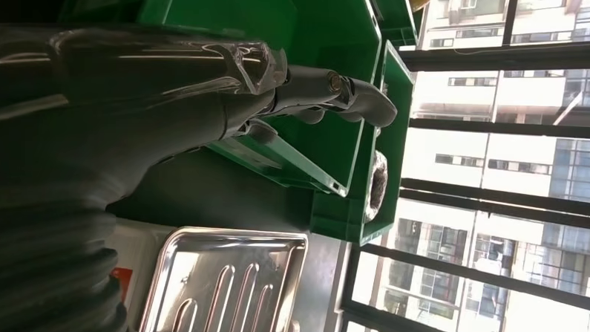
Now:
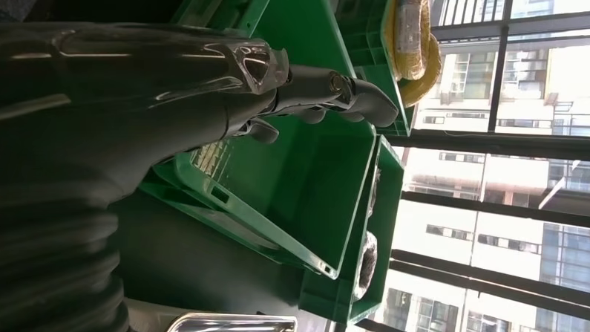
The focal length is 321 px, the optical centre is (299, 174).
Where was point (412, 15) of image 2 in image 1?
out of view
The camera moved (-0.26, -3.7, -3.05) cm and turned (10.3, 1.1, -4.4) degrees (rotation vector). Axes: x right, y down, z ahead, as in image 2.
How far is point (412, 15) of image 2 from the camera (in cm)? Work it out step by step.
In image 1: out of view, so can't triangulate
Depth by eye ≈ 54.0 cm
